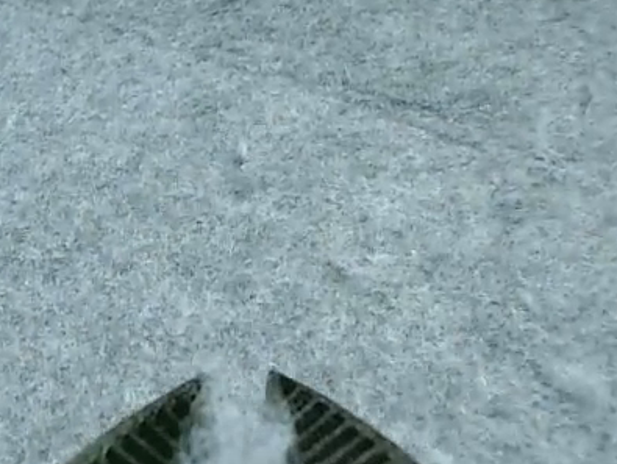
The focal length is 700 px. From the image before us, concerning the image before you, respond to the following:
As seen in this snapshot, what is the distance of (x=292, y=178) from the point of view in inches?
8.48

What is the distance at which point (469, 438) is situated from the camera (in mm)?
167

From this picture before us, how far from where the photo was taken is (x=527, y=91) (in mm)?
219

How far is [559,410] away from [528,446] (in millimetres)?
11

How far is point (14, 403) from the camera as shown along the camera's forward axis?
0.621 ft

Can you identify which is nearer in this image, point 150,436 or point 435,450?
point 150,436

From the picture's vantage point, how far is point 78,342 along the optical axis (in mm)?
197

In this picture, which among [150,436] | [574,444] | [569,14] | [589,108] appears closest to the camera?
[150,436]

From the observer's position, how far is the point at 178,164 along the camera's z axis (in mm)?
225

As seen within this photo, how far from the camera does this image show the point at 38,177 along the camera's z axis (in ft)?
0.760

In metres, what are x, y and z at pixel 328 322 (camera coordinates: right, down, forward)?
(0.005, 0.024, 0.188)

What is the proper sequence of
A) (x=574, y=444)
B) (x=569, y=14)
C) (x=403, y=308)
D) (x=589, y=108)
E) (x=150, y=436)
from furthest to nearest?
(x=569, y=14)
(x=589, y=108)
(x=403, y=308)
(x=574, y=444)
(x=150, y=436)

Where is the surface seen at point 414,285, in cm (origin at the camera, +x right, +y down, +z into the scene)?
(2.8, 1.4, 19.0)

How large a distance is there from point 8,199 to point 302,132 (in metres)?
0.100

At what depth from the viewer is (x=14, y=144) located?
0.241 meters

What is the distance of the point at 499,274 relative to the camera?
18.8 centimetres

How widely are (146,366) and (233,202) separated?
0.057m

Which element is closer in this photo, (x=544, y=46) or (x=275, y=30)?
(x=544, y=46)

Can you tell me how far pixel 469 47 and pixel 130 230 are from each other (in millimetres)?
121

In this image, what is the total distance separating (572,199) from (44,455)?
157 mm

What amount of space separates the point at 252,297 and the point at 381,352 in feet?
0.130

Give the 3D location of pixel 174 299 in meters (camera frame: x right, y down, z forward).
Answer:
(-0.039, 0.019, 0.199)

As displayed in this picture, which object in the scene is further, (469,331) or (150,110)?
(150,110)
